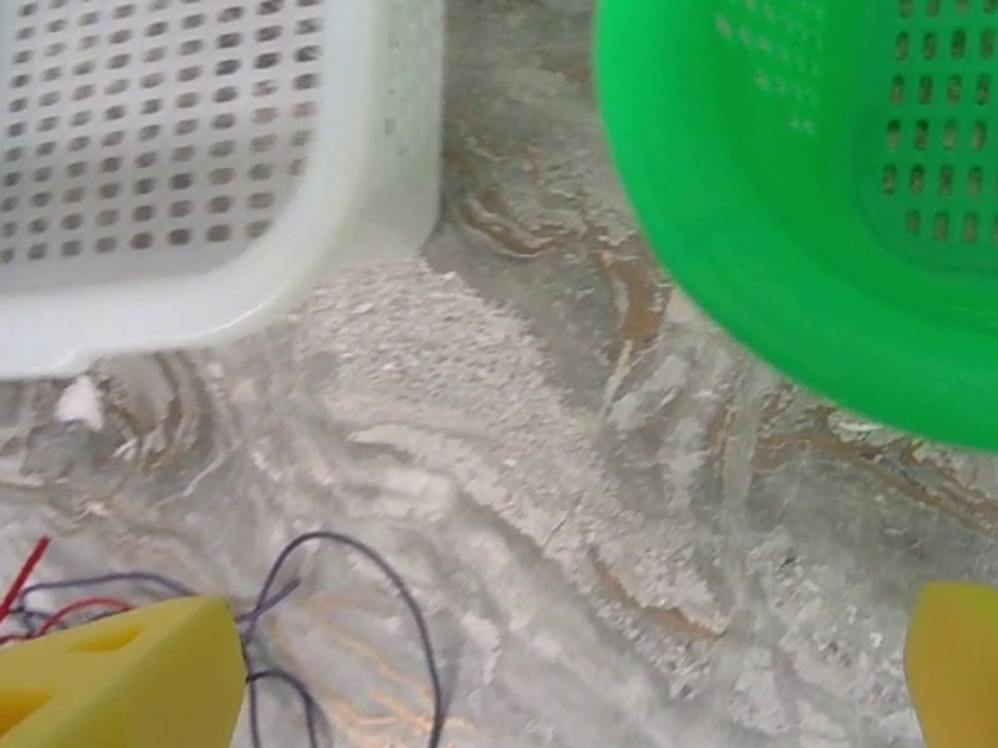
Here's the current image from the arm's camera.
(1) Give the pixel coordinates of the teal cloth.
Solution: no teal cloth in this image
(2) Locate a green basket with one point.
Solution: (x=733, y=225)
